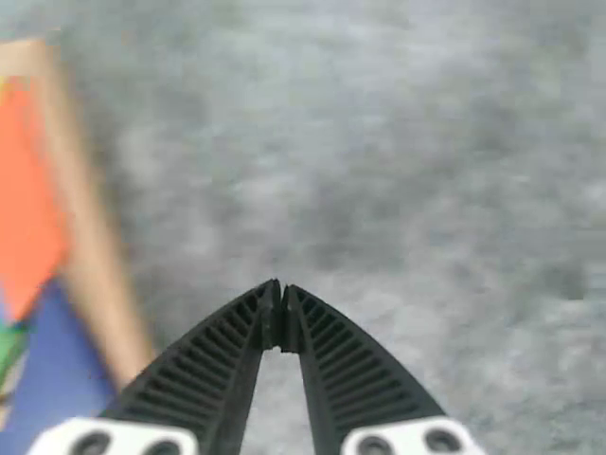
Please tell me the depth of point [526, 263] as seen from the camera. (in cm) About 14 centimeters
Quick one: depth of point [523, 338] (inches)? About 6 inches
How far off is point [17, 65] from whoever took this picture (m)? About 0.12 meters
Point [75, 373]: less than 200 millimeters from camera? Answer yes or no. Yes
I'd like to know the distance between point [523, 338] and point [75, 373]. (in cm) About 15 centimeters
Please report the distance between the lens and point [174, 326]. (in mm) About 148 millimeters
